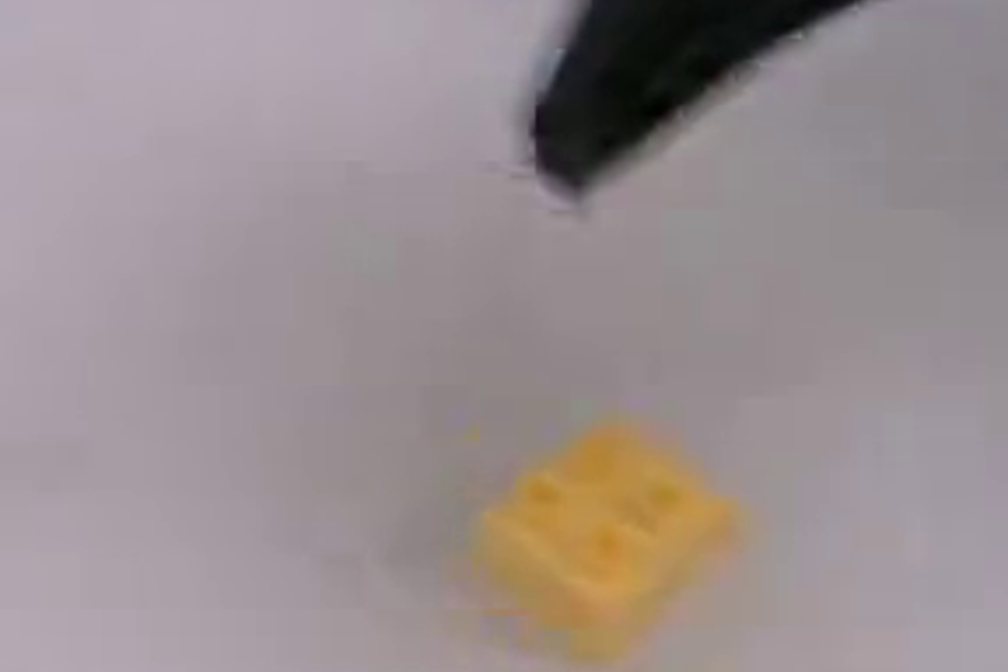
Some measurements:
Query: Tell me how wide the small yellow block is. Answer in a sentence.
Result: I'd say 4.7 centimetres.
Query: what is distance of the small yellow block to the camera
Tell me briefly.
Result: Approximately 25.8 centimetres.
